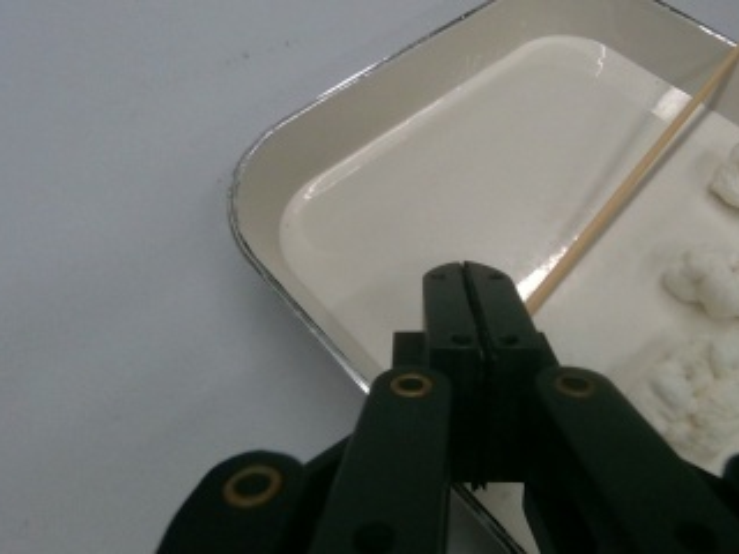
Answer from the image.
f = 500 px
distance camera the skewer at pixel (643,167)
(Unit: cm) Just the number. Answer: 14.1
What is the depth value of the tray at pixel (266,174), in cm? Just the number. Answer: 12.8
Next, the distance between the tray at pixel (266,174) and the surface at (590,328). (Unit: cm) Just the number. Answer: 8.8
